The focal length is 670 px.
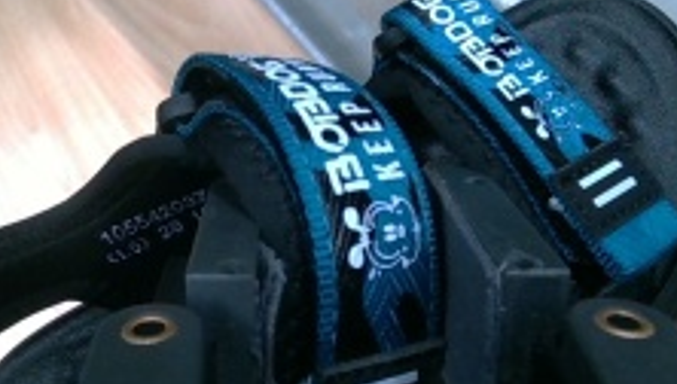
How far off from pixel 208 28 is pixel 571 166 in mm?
366

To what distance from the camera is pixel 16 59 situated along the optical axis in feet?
1.377

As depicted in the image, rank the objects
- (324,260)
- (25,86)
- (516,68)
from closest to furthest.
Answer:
(324,260), (516,68), (25,86)

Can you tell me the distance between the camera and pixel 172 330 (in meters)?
0.067

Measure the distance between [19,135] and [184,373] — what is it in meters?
0.393

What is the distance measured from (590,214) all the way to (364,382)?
0.122 ft

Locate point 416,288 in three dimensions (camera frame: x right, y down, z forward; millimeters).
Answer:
(10, 12, 85)

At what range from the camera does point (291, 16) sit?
42.6 cm

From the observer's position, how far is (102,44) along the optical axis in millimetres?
423

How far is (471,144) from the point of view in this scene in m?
0.098

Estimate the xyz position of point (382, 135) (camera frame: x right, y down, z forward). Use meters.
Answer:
(0.006, -0.008, 0.089)

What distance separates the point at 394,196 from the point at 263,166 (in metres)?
0.018

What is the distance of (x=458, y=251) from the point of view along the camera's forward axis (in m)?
0.081

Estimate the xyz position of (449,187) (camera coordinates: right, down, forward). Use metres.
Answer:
(0.015, -0.001, 0.089)

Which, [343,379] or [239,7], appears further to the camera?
[239,7]

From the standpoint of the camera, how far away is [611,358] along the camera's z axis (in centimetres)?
6.4

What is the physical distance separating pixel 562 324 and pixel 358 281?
2.4 centimetres

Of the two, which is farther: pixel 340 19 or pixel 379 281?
pixel 340 19

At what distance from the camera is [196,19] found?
1.401 ft

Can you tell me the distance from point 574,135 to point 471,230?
0.027 metres

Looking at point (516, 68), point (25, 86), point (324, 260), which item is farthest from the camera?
point (25, 86)

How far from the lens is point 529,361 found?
74 mm

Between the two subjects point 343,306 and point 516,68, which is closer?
point 343,306
